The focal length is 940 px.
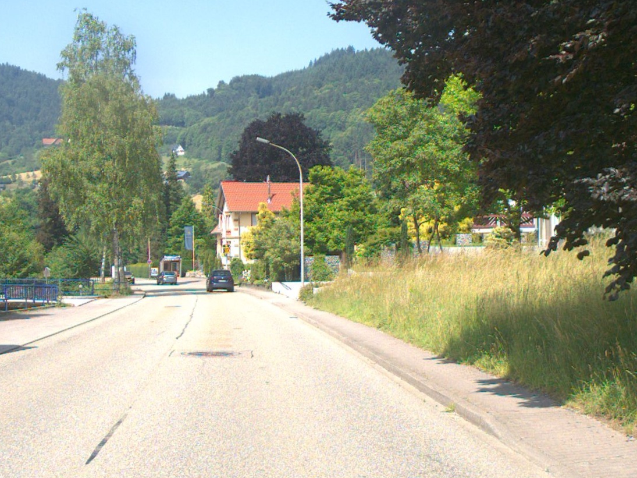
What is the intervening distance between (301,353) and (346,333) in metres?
3.82

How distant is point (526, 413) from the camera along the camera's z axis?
30.6 ft

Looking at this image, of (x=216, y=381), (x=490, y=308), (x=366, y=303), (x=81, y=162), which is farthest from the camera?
(x=81, y=162)

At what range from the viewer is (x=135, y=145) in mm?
59147

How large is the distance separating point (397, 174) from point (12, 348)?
23.1 m

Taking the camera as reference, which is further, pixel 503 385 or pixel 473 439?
pixel 503 385

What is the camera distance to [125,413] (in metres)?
9.83

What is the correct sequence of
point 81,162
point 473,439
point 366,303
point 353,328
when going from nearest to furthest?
point 473,439, point 353,328, point 366,303, point 81,162

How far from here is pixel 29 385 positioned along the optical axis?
12.8 m

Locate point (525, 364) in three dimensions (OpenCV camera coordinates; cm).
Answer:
(259, 150, 1188)

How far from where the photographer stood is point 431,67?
39.0 feet

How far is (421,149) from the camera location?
129 ft

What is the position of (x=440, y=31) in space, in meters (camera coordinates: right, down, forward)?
(1.40, -2.29, 11.04)

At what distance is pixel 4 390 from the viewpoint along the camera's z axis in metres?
12.4

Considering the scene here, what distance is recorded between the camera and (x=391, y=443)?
830 cm

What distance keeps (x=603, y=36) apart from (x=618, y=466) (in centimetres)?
307

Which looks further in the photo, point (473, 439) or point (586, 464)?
point (473, 439)

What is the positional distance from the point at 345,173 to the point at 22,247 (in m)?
26.1

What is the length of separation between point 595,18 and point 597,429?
3518 mm

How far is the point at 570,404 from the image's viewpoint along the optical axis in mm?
9755

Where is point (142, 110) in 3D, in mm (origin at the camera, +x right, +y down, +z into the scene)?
(-12789, -8899, 67968)

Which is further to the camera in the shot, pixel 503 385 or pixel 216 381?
pixel 216 381

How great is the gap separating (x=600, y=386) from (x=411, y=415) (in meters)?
1.91
